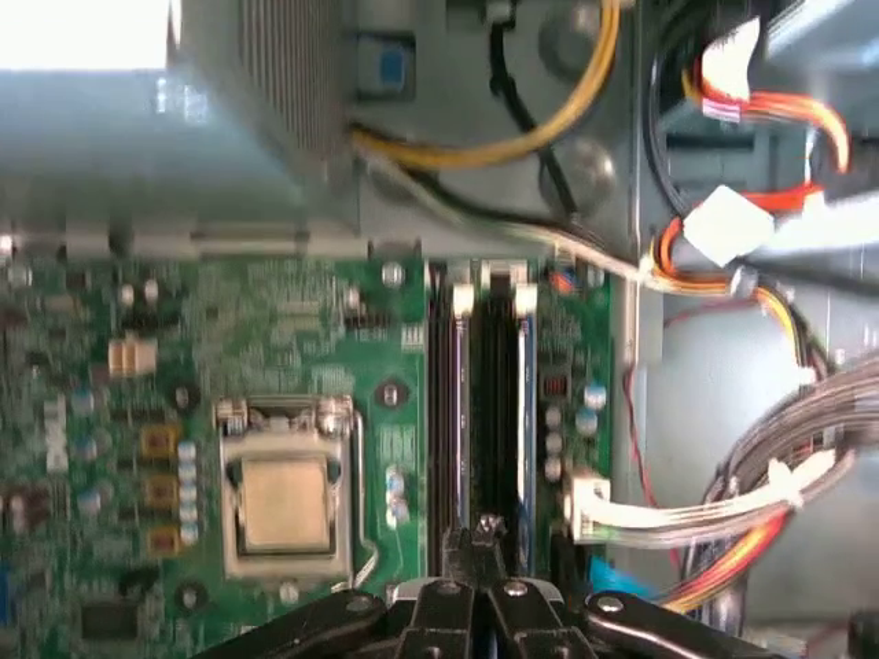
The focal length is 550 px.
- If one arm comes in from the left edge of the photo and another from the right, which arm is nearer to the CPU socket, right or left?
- Left
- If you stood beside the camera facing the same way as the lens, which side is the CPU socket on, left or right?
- Left
